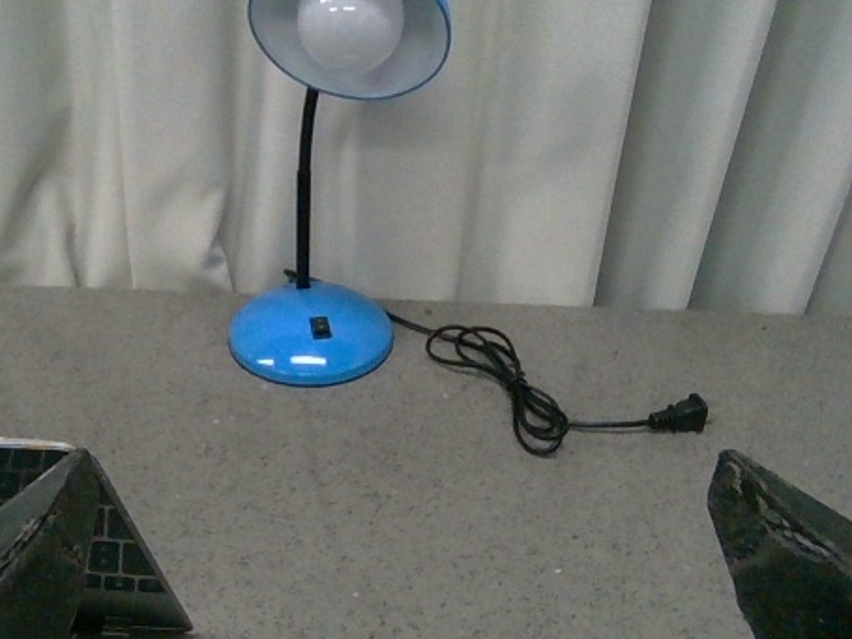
1. How far off are the gripper fingertips from the blue desk lamp? A rough figure will do.
35 cm.
